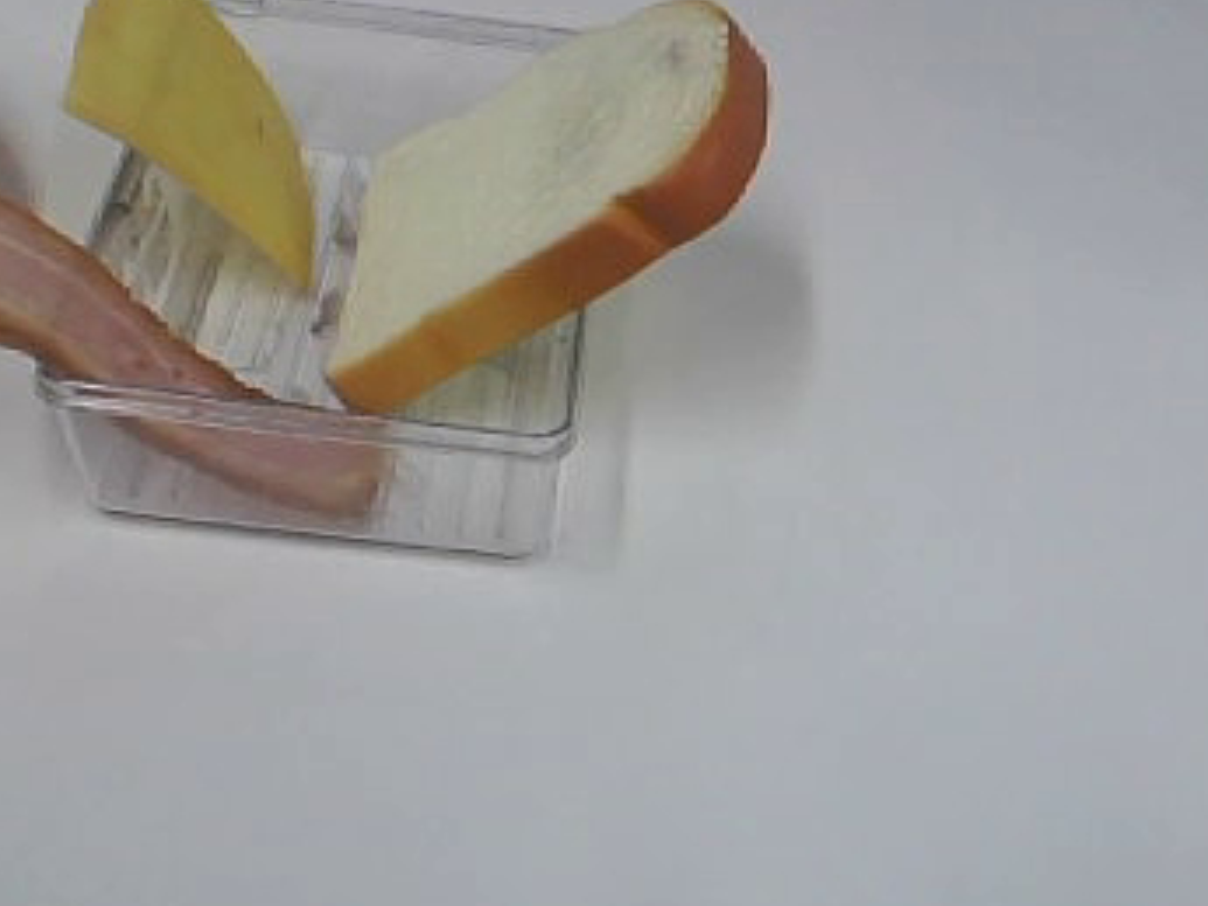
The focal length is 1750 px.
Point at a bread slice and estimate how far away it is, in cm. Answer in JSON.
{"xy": [618, 148], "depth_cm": 44.4}
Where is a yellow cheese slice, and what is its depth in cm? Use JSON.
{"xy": [166, 78], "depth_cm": 49.1}
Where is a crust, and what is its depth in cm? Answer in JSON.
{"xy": [663, 211], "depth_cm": 42.8}
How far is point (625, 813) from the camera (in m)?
0.412
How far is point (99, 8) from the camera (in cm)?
48.7
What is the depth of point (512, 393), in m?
0.484
